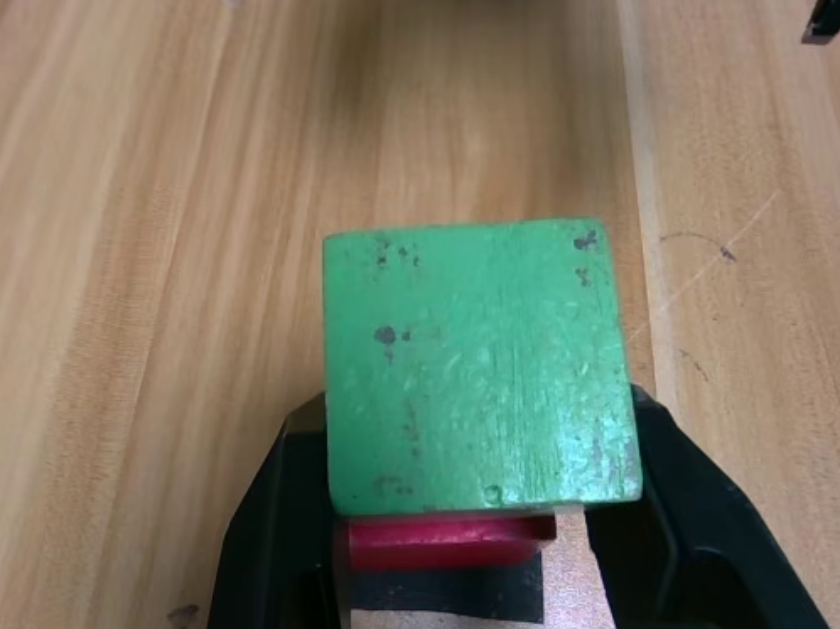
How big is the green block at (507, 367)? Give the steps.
Physical size: about 3.9 cm
Opposite edges: (327, 378), (625, 360)
Apparent size = sqrt((625 - 327)^2 + (378 - 360)^2) = 299 px
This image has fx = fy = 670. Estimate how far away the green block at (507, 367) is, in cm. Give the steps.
Distance from the camera = focal length * physical size / apparent size = 670 * 3.9 / 299 = 8.7 cm
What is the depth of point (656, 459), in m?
0.092
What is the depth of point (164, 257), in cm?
19.4
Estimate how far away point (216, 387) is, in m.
0.178
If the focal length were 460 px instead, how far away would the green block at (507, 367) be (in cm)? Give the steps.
Distance from the camera = focal length * physical size / apparent size = 460 * 3.9 / 299 = 6.0 cm
